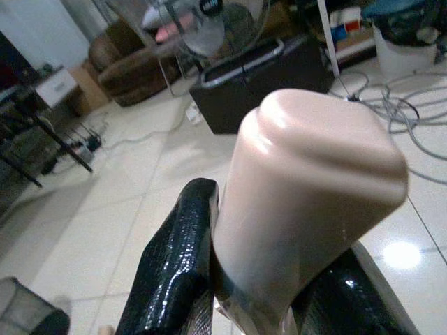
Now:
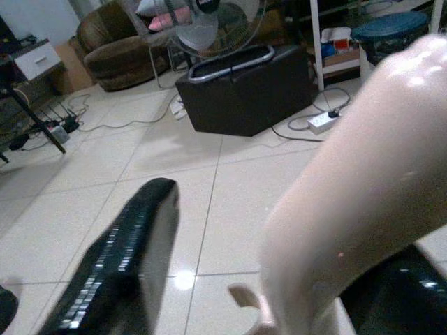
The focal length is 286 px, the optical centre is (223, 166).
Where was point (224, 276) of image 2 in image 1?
hidden
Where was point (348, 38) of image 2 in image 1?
[359, 18]
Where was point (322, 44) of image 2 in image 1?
[332, 29]
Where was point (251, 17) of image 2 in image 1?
[257, 14]
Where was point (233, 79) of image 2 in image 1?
[246, 78]
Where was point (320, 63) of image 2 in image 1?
[332, 48]
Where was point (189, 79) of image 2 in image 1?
[202, 85]
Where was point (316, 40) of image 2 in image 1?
[326, 26]
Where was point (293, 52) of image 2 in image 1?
[303, 42]
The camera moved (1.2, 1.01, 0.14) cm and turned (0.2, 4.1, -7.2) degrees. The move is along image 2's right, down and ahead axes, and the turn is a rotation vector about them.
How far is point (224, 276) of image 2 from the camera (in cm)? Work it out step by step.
Match in image 1: hidden, so can't triangulate
Depth by eye ≈ 85.2 cm
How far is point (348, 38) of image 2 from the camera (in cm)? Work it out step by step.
Match in image 1: (359, 18)
Lens distortion: small
With the camera's turn undone = (359, 18) rotated by (-0.2, -4.1, 7.2) degrees = (351, 40)
Parallax in x = 351 - 348 = 3 px, too small to triangulate
Depth by eye ≈ 138.2 cm
